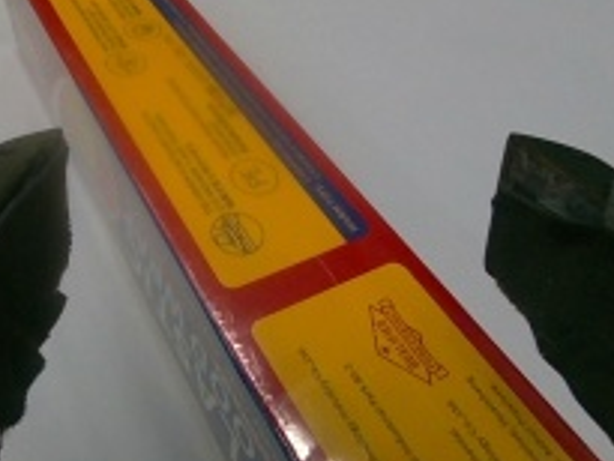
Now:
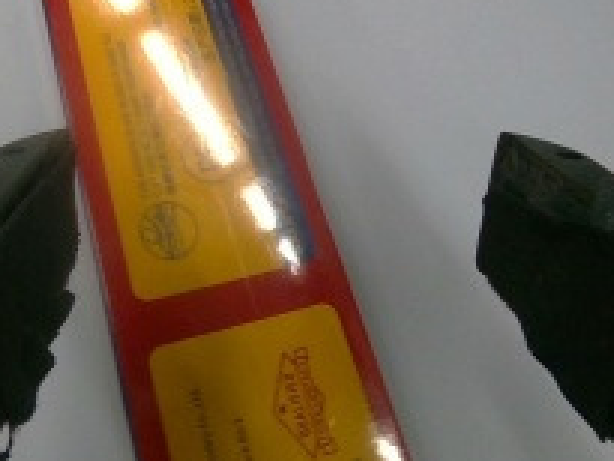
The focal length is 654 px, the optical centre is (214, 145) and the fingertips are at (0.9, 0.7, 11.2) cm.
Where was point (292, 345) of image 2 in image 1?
[375, 298]
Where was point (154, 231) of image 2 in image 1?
[226, 236]
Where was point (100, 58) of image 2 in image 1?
[142, 126]
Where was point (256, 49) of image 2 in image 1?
[270, 103]
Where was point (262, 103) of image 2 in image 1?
[286, 134]
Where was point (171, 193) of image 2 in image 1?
[232, 207]
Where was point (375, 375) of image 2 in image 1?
[459, 310]
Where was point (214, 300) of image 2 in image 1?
[294, 278]
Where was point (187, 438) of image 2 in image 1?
[307, 391]
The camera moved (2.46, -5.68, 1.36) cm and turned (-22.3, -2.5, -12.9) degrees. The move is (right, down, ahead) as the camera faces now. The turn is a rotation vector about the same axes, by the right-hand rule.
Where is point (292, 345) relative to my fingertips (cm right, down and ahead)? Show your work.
Same point in image 1: (375, 298)
Lens distortion: small
With the camera's turn undone = (375, 298) rotated by (22.3, 2.5, 12.9) degrees = (392, 77)
Shift in y = 77 - 345 = -268 px
Pixels from centre = 77 - 145 = -68 px
Depth = (focal length * move down - pixels from centre * move ahead) / shift = (654 * (-5.68) - (-68) * 1.36) / (-268) = (-3714.72 - (-92.48)) / (-268) = -3622.24 / (-268) = 13.5 cm
Right of the camera = (x - centre x) * depth / focal length = (292 - 214) * 13.5 / 654 = 1.6 cm
Down from the camera = (y - centre y) * depth / focal length = (345 - 145) * 13.5 / 654 = 4.1 cm
Offset = (right, down, depth) - fingertips = (1.6, 4.1, 13.5) - (0.9, 0.7, 11.2) = (0.7, 3.4, 2.3) cm
Between the fingers? no
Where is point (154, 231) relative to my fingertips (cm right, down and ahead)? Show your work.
Same point in image 1: (226, 236)
Lens distortion: small
With the camera's turn undone = (226, 236) rotated by (22.3, 2.5, 12.9) degrees = (264, -17)
Shift in y = -17 - 231 = -248 px
Pixels from centre = -17 - 145 = -162 px
Depth = (focal length * move down - pixels from centre * move ahead) / shift = (654 * (-5.68) - (-162) * 1.36) / (-248) = (-3714.72 - (-220.32)) / (-248) = -3494.4 / (-248) = 14.1 cm
Right of the camera = (x - centre x) * depth / focal length = (154 - 214) * 14.1 / 654 = -1.3 cm
Down from the camera = (y - centre y) * depth / focal length = (231 - 145) * 14.1 / 654 = 1.9 cm
Offset = (right, down, depth) - fingertips = (-1.3, 1.9, 14.1) - (0.9, 0.7, 11.2) = (-2.2, 1.2, 2.9) cm
Between the fingers? no
